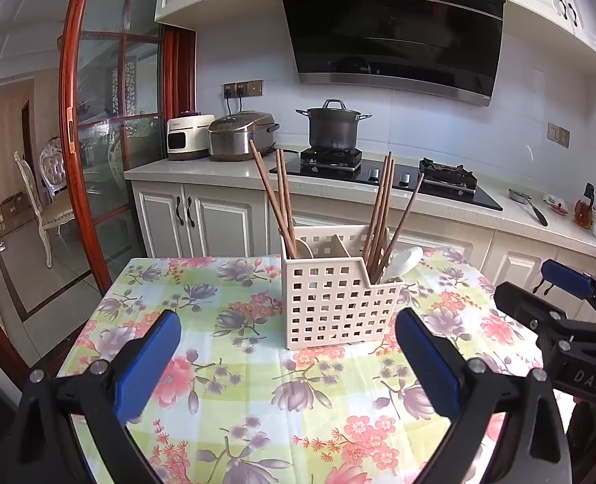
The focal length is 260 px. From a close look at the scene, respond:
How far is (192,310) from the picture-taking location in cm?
39.4

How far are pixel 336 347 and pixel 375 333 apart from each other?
0.194ft

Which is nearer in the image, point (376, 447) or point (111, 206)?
point (376, 447)

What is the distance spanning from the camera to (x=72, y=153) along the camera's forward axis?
0.803 m

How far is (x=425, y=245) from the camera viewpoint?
734 mm

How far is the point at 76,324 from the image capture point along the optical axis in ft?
3.703

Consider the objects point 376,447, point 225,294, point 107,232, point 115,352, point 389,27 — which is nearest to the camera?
point 376,447

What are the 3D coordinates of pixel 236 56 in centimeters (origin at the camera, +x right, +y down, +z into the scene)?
(-33.8, -105.7, 118.6)

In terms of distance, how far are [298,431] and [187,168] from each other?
1049 mm

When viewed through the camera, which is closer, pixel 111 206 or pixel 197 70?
pixel 111 206

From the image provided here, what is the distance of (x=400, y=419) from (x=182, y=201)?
103.2 centimetres

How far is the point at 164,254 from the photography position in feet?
3.936

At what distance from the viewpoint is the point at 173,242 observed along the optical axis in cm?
113.4

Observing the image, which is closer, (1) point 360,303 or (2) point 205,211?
(1) point 360,303

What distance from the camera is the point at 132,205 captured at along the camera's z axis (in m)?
1.308

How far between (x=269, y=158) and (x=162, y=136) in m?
0.837

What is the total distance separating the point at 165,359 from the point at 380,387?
0.280m

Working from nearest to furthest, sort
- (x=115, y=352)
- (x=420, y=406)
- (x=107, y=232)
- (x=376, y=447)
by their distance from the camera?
(x=376, y=447) → (x=420, y=406) → (x=115, y=352) → (x=107, y=232)

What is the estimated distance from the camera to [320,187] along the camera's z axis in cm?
75.5

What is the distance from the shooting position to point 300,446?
21.2 cm

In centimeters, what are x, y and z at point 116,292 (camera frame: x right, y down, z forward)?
(-35.0, 10.0, 40.9)

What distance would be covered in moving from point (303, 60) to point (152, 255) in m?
1.244

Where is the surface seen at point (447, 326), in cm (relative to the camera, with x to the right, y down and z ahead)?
(25.2, 14.1, 36.9)
